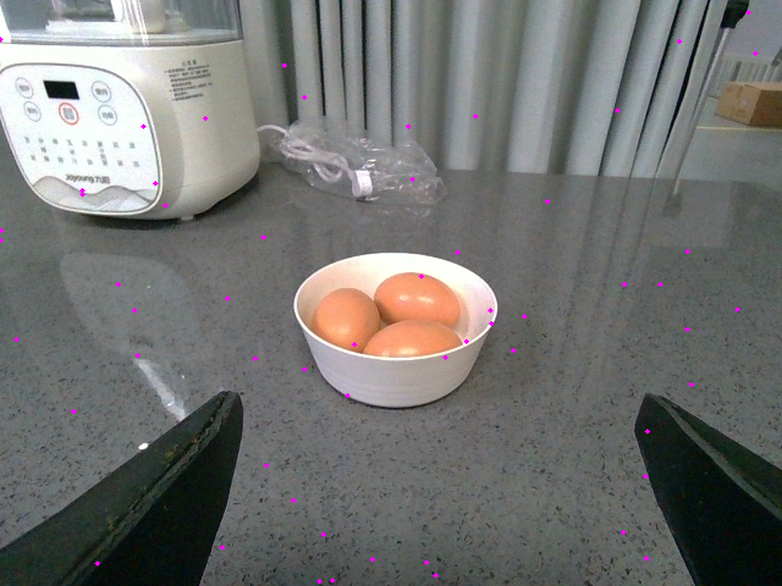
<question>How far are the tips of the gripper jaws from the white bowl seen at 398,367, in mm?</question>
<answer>about 141 mm</answer>
